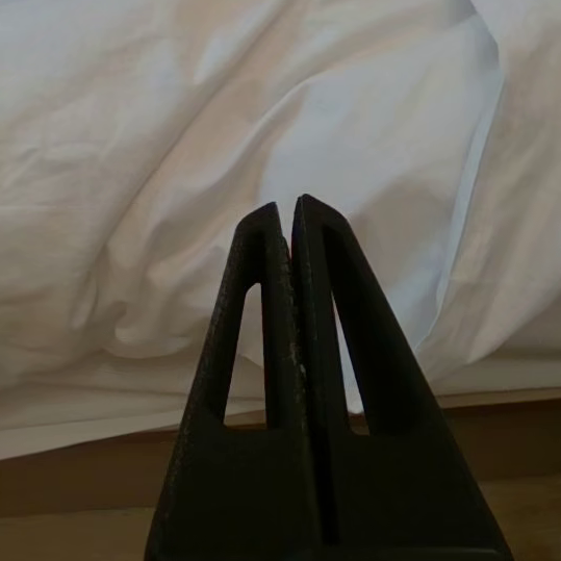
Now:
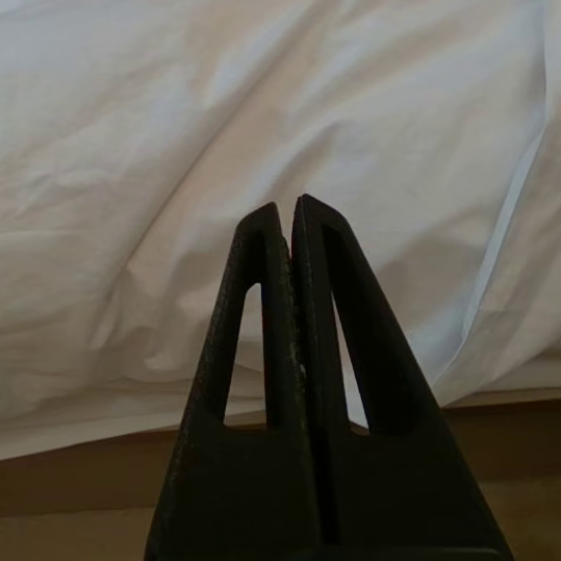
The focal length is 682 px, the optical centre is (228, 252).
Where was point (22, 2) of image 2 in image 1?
out of view
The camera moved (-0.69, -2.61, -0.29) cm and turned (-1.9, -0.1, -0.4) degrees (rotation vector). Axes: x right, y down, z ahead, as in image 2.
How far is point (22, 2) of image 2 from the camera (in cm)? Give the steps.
In image 1: out of view, so can't triangulate
Depth by eye ~ 47.9 cm
